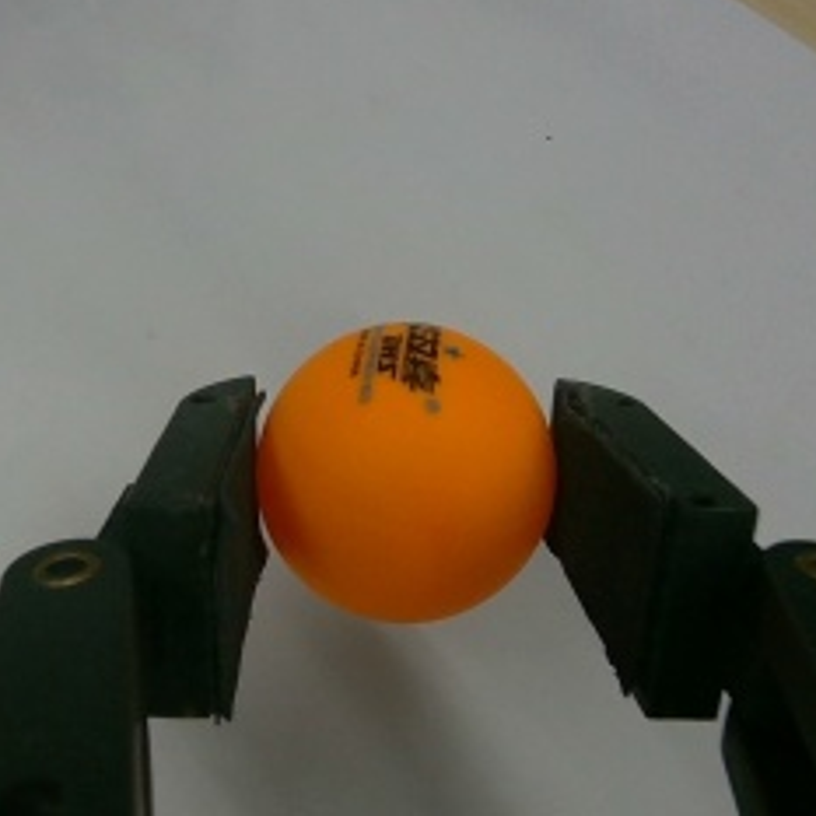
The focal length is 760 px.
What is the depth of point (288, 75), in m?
0.208
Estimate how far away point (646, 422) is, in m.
0.086
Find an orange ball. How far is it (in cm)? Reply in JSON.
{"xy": [408, 453], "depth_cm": 7.3}
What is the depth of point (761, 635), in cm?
6.5
